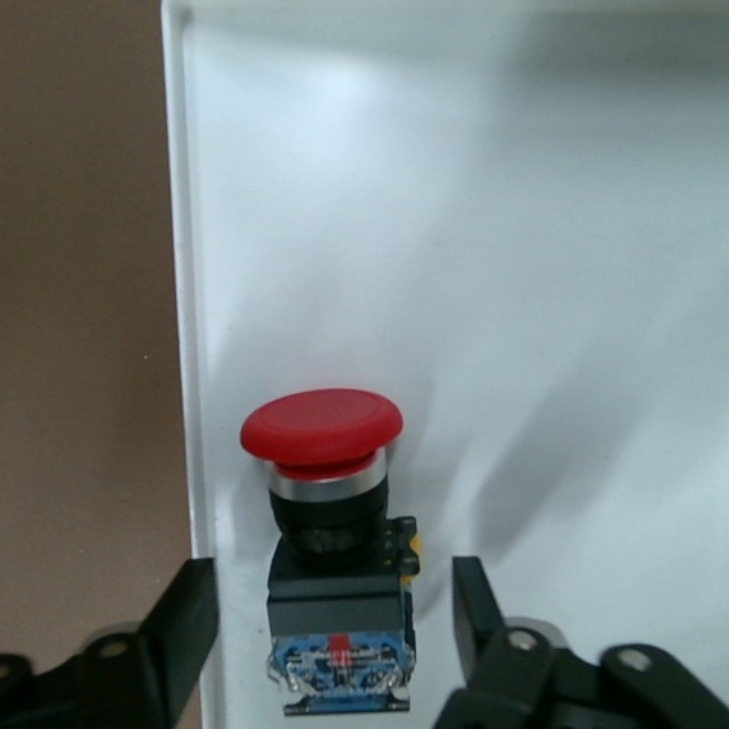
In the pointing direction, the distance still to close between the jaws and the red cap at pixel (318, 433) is 0.3 inches.
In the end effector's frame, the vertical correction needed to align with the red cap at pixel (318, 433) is 1.6 inches up.
